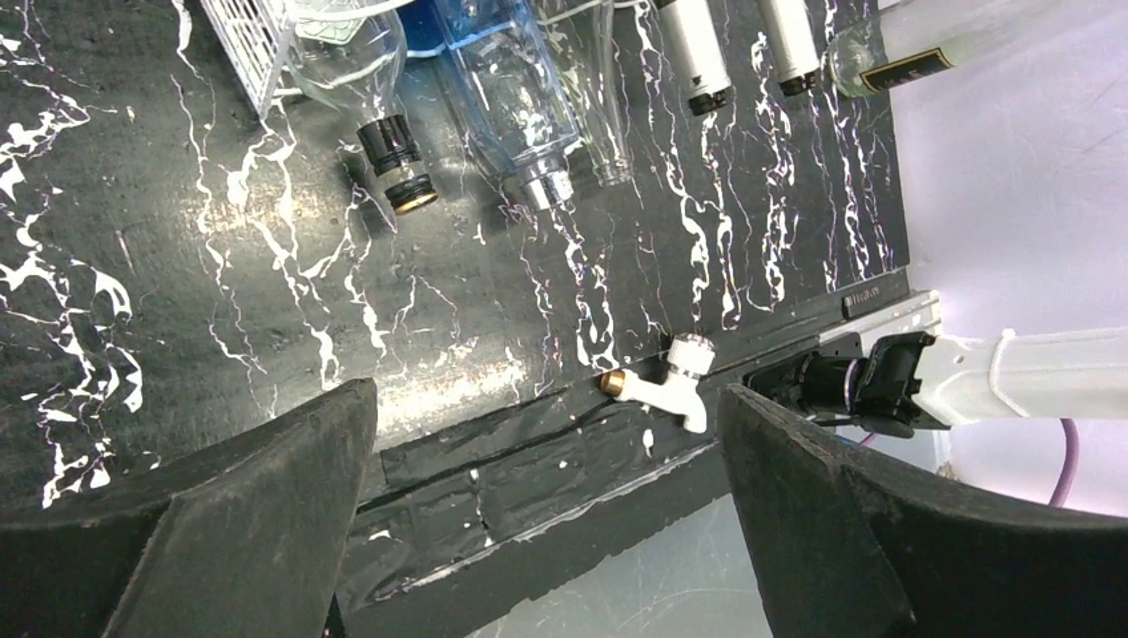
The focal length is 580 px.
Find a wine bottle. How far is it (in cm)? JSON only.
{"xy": [926, 36], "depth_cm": 59.3}
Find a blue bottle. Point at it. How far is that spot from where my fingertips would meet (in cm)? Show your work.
Where the fingertips would meet: pixel (544, 393), depth ≈ 14.9 cm
Blue bottle: pixel (519, 116), depth ≈ 36.5 cm
Ahead = object depth − fingertip depth = 36.5 − 14.9 = 21.6 cm
Right of the fingertips ≈ -1.9 cm
Down from the fingertips ≈ -15.0 cm
Distance = √(ahead² + right² + down²) = √(21.6² + (-1.9)² + (-15.0)²) = 26.4 cm
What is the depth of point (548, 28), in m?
0.454
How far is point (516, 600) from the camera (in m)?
0.444
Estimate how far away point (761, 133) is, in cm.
59.1
